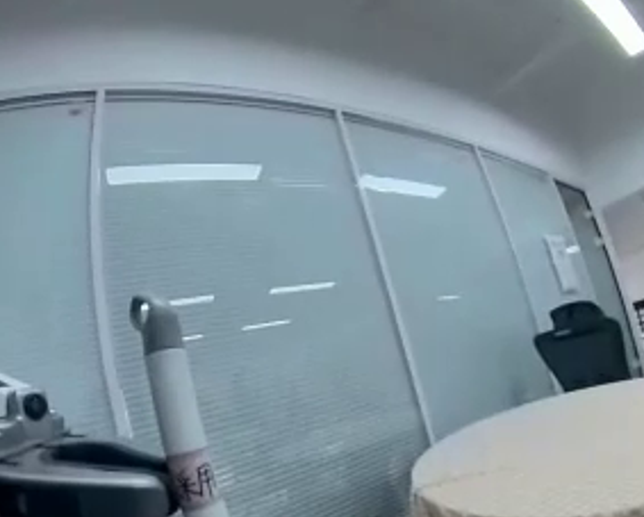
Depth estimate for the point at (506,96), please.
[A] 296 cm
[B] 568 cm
A
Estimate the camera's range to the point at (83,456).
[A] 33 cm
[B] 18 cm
B
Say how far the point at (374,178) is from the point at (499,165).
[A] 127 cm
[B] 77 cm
A
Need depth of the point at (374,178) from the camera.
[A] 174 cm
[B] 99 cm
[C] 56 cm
A
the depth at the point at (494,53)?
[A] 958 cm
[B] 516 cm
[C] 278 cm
C
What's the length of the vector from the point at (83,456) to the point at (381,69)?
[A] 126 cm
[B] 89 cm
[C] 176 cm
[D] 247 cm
D
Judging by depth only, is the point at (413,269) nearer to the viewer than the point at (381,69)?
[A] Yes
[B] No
A
